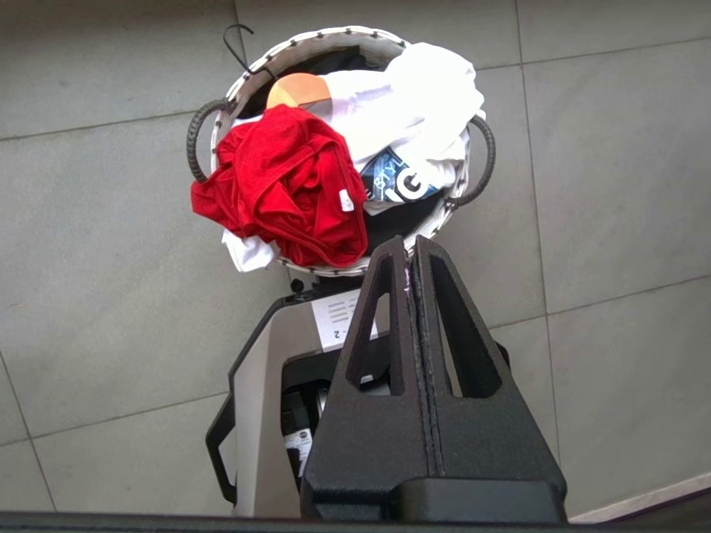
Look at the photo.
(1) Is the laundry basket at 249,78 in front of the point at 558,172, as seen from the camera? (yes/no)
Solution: Yes
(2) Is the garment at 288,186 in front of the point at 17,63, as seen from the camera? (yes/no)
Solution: Yes
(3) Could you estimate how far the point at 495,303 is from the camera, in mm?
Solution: 1215 mm
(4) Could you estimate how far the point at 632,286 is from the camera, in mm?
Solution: 1282 mm
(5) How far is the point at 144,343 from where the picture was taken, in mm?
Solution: 1084 mm
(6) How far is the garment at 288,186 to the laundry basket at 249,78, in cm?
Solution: 17.3 cm
